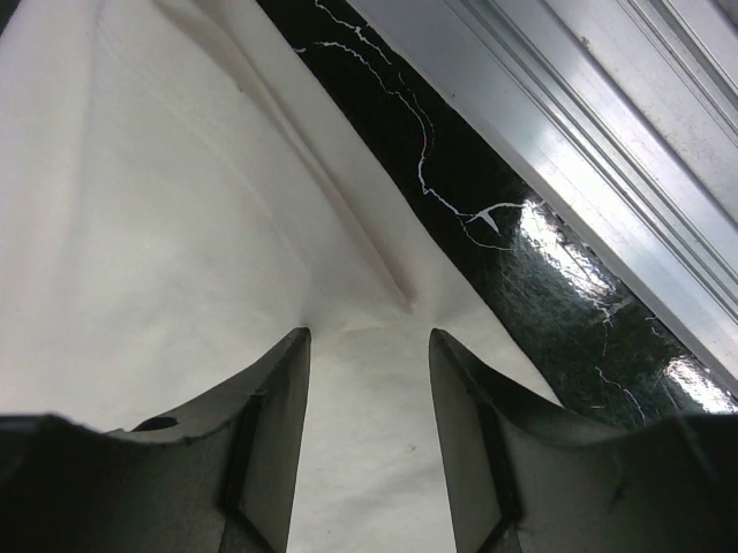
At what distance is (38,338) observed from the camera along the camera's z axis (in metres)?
0.20

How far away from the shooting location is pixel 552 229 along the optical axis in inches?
5.54

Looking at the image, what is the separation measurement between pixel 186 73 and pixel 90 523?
0.405 ft

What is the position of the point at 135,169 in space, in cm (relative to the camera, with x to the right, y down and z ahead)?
(-7.9, -3.7, 14.9)

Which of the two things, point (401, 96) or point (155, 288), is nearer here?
point (401, 96)

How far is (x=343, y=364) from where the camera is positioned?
17.5cm

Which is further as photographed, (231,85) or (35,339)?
(35,339)

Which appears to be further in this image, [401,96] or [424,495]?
[424,495]

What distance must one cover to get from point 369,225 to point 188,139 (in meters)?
0.06

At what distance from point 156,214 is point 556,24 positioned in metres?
0.14

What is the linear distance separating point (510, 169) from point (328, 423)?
125 millimetres

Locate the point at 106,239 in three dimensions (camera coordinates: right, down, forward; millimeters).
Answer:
(-100, -16, 167)

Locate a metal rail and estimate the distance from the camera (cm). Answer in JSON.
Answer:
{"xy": [600, 128], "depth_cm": 14.4}

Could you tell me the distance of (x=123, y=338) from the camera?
18.9 centimetres

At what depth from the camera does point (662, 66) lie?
15.6cm

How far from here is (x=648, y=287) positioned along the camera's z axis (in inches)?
6.40

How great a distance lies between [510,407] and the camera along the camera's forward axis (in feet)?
0.27

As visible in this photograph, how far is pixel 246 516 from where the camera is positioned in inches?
2.99
